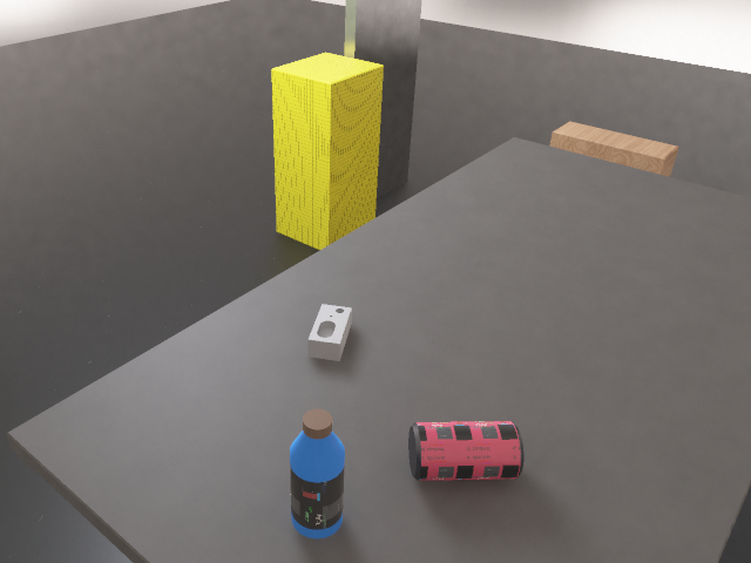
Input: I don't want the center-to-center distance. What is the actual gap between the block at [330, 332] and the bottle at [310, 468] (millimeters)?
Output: 248
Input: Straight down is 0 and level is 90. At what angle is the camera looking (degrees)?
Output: 58
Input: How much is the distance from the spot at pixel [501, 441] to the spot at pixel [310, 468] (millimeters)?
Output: 235
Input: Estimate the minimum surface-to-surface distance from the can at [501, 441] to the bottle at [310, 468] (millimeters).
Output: 90
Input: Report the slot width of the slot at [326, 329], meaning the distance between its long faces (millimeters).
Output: 24
